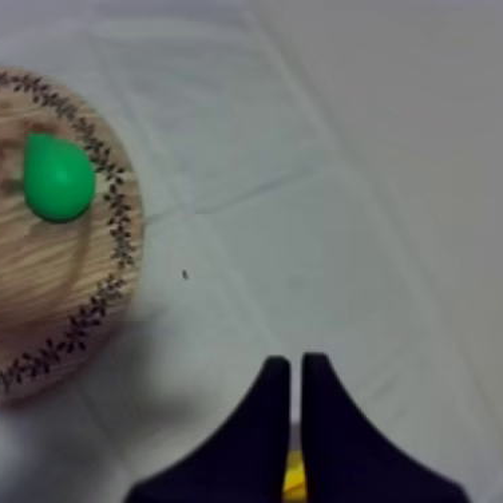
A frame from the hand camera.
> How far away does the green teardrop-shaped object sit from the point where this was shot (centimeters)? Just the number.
35.9
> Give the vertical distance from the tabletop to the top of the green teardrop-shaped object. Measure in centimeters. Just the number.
5.5
